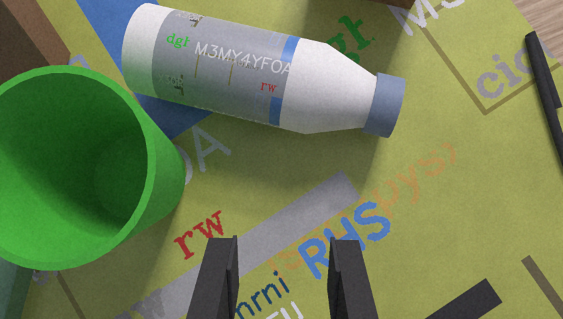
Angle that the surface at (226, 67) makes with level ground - 14°
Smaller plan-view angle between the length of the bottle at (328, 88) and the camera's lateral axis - 14°
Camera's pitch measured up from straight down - 6°
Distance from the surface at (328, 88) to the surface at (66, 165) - 134 millimeters
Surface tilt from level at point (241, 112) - 71°
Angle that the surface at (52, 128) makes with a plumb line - 9°
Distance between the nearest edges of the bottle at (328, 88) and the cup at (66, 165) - 12 millimeters
